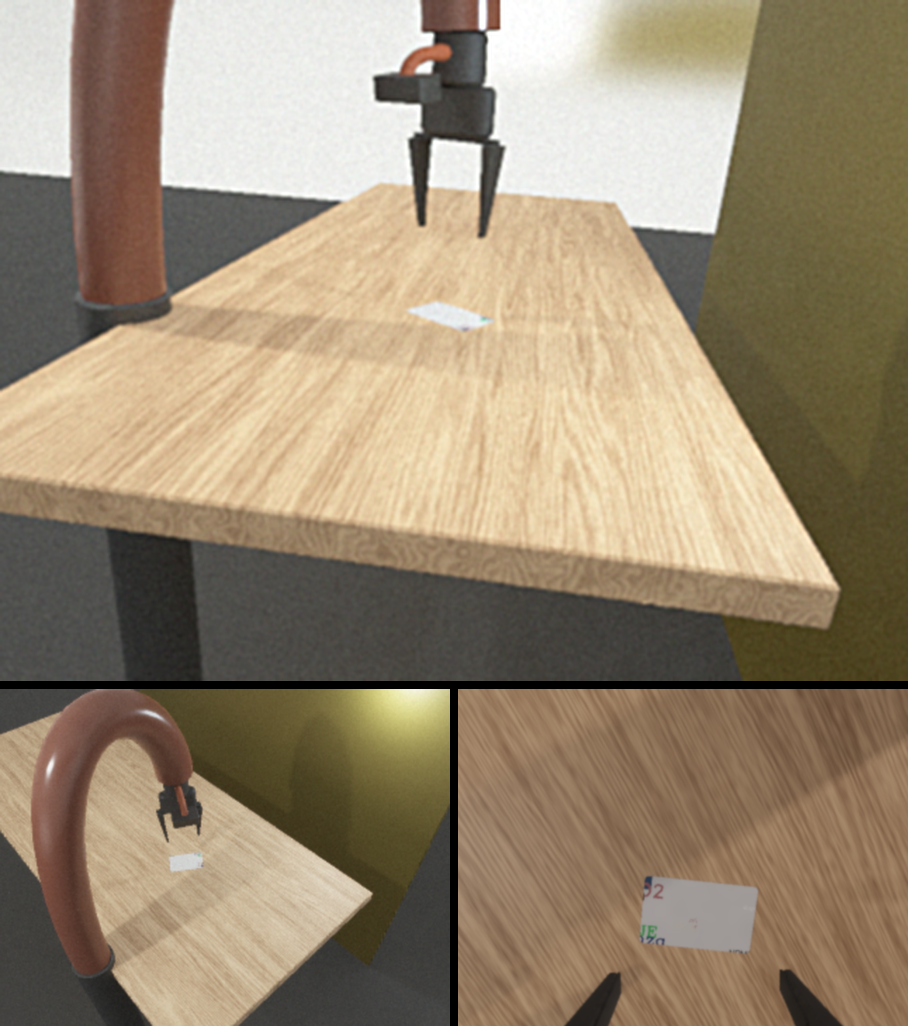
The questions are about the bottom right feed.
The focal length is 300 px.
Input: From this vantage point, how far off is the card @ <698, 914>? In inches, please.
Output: 9.2
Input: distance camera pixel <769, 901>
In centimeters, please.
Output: 23.1
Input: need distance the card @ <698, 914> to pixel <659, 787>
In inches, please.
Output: 3.9
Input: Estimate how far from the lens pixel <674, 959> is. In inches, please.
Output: 9.6
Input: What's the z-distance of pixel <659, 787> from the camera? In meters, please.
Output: 0.218
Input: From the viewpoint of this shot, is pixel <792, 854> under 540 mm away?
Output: yes
